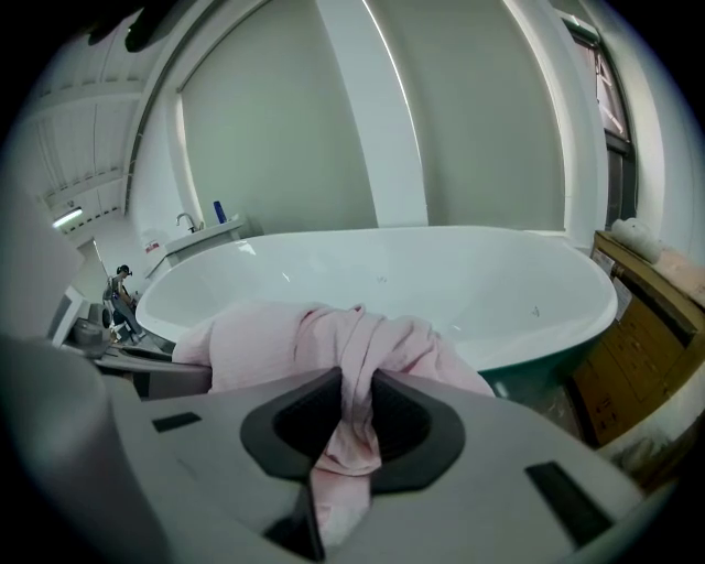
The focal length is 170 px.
depth of the cloth at (353, 424)
(1) 5.4 centimetres
(2) 9.2 centimetres
=> 2
Q: distance between the cloth at (353, 424) and pixel (291, 278)?
(1) 28.7 centimetres
(2) 129.0 centimetres
(3) 47.4 centimetres
(4) 78.2 centimetres
=> 4
Estimate how far from the lens pixel (351, 181) is.
(1) 75.1 centimetres
(2) 189.4 centimetres
(3) 119.3 centimetres
(4) 47.3 centimetres
=> 1
Report the depth value at pixel (291, 278).
(1) 120.9 centimetres
(2) 79.6 centimetres
(3) 183.6 centimetres
(4) 278.8 centimetres
=> 2
Need depth of pixel (297, 140) from the camera.
(1) 264.8 centimetres
(2) 69.6 centimetres
(3) 135.7 centimetres
=> 2
checking depth order, pixel (423, 216) or pixel (250, 219) nearer the camera?
(1) pixel (250, 219)
(2) pixel (423, 216)
=> 2
